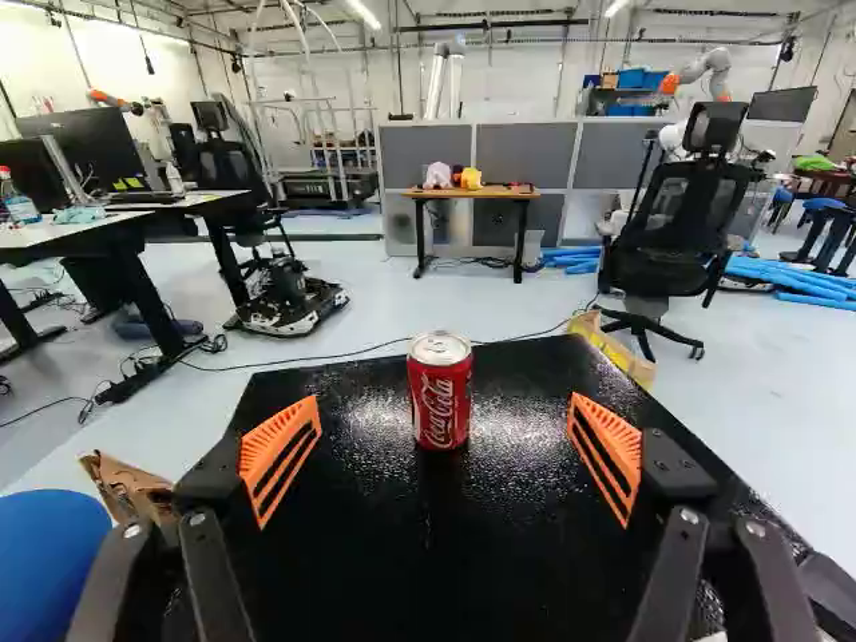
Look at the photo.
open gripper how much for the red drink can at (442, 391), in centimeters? About 5.2 cm.
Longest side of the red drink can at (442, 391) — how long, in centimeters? About 11.2 cm.
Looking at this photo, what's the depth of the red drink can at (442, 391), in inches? About 10.5 in.
